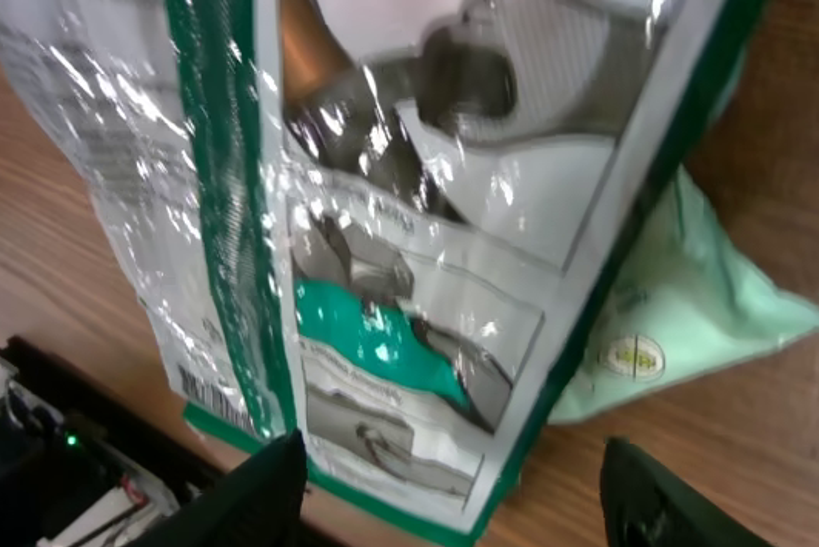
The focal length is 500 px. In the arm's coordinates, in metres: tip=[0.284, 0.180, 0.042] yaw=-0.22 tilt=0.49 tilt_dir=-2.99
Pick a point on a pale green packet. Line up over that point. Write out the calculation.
Pale green packet: pixel (688, 325)
Spot straight below the gripper: (477, 415)
Error right in the image ≈ 0.034 m
Error up in the image ≈ 0.026 m
Image right, in the arm's axes = (cos(yaw), sin(yaw)) = (cos(-0.22), sin(-0.22)) = (0.976, -0.218)
Image up, in the arm's axes = (-sin(yaw), cos(yaw)) = (0.218, 0.976)
Move = error right × image right + error up × image up = 0.034 × (0.976, -0.218) + 0.026 × (0.218, 0.976) = (0.039, 0.018) m
New position = tip + move = (0.284, 0.180) + (0.039, 0.018) = (0.323, 0.198) m
Distance to move = √(0.039² + 0.018²) = 0.043 m
Lined up before the move (within 0.02 m)? 0.043 ≥ 0.02, so no
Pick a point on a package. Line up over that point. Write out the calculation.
Package: pixel (413, 310)
Spot straight below the gripper: (477, 415)
Error right in the image ≈ -0.013 m
Error up in the image ≈ 0.024 m
Image right, in the arm's axes = (cos(yaw), sin(yaw)) = (cos(-0.22), sin(-0.22)) = (0.976, -0.218)
Image up, in the arm's axes = (-sin(yaw), cos(yaw)) = (0.218, 0.976)
Move = error right × image right + error up × image up = -0.013 × (0.976, -0.218) + 0.024 × (0.218, 0.976) = (-0.007, 0.026) m
New position = tip + move = (0.284, 0.180) + (-0.007, 0.026) = (0.277, 0.206) m
Distance to move = √((-0.007)² + 0.026²) = 0.027 m
Lined up before the move (within 0.02 m)? 0.027 ≥ 0.02, so no
